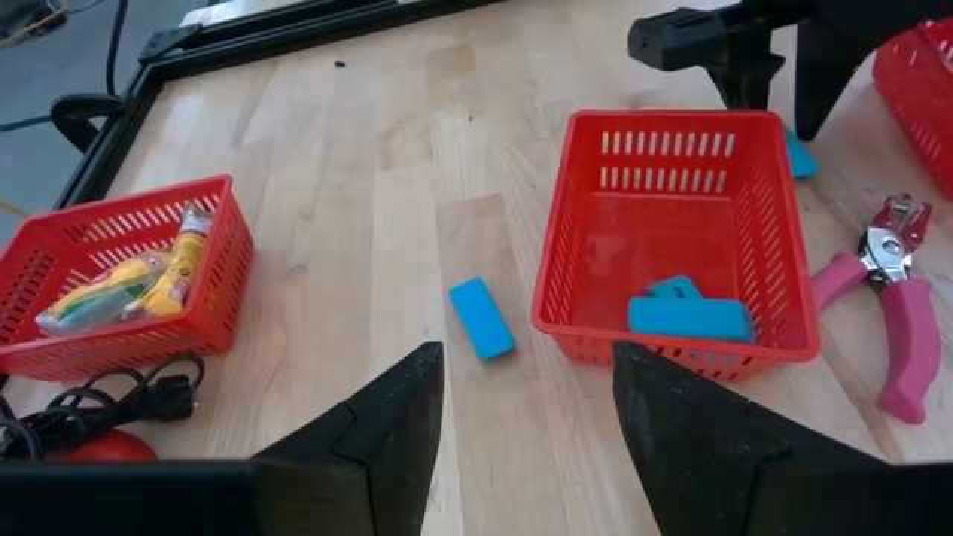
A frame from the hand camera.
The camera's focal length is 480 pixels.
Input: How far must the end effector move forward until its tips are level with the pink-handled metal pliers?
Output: 5.4 inches
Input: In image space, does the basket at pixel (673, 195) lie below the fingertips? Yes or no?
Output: No
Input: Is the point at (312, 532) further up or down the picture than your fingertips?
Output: Down
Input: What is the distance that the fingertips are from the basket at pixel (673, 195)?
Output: 9.5 inches
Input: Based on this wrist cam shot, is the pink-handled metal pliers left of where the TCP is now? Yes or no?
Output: No
